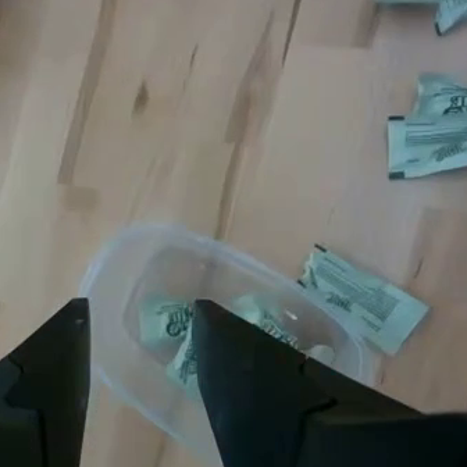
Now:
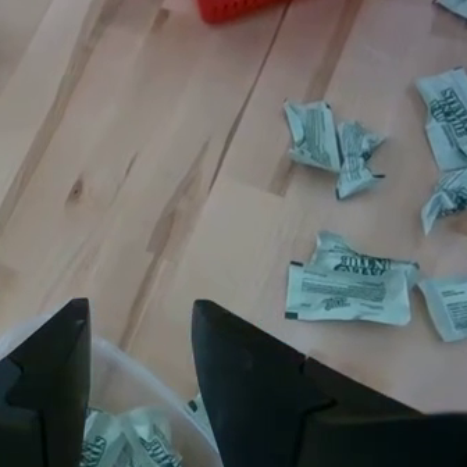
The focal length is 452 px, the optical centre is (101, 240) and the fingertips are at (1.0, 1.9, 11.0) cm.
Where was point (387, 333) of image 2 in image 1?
out of view
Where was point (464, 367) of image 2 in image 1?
out of view
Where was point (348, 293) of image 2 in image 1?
[463, 137]
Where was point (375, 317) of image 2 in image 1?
out of view
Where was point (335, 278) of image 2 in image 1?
[446, 124]
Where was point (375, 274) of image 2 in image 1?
out of view
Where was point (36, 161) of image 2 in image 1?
[95, 78]
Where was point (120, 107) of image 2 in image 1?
out of view
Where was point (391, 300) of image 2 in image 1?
out of view
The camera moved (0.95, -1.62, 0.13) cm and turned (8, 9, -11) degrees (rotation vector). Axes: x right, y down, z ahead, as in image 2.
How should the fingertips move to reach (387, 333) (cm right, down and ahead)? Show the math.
Same point in image 1: out of view, so can't triangulate
Estimated depth ≈ 24.5 cm
Right of the camera ≈ 15.7 cm
Down from the camera ≈ 5.1 cm
Offset = (right, down, depth) − fingertips = (15.7, 5.1, 24.5) − (1.0, 1.9, 11.0) = (14.7, 3.2, 13.5) cm
Between the fingers? no
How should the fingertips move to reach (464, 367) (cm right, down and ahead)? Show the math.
Same point in image 1: out of view, so can't triangulate
Estimated depth ≈ 23.3 cm
Right of the camera ≈ 19.1 cm
Down from the camera ≈ 6.7 cm
Offset = (right, down, depth) − fingertips = (19.1, 6.7, 23.3) − (1.0, 1.9, 11.0) = (18.1, 4.8, 12.3) cm
Between the fingers? no
